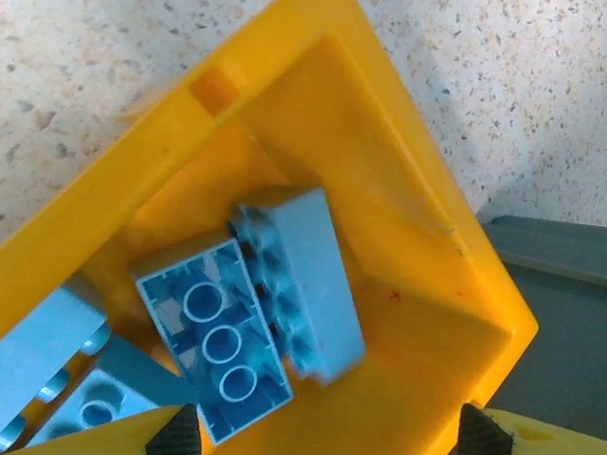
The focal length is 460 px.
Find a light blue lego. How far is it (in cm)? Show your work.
Pixel: (293, 262)
Edge pixels: (272, 189), (327, 383)
Size in the image = √((327 - 272)² + (383 - 189)²) = 202 px
True size ≈ 6.8 cm
Distance = focal length · true size / size in the image = 460 · 6.8 / 202 = 15.5 cm
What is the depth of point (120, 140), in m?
0.075
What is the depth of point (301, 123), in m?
0.123
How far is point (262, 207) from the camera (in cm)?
14.1
